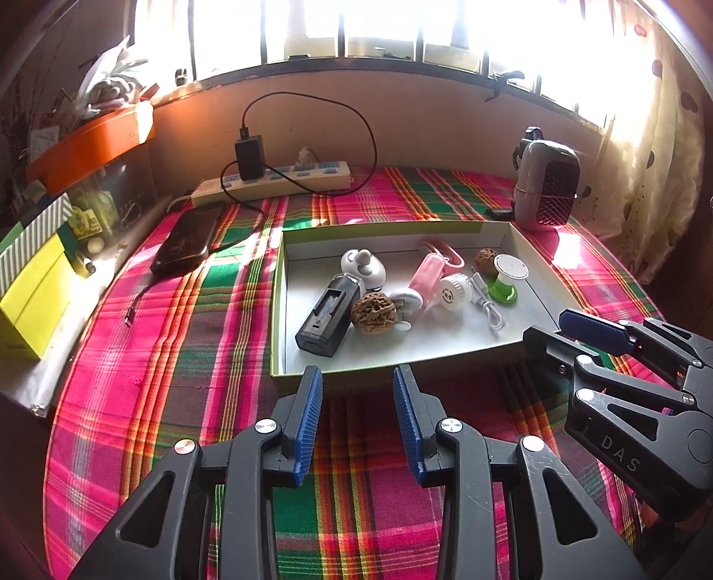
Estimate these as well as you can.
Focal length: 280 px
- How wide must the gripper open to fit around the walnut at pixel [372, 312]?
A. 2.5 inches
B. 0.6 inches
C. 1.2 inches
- C
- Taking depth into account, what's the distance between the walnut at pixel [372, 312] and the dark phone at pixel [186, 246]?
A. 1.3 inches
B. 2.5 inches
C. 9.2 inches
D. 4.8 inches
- C
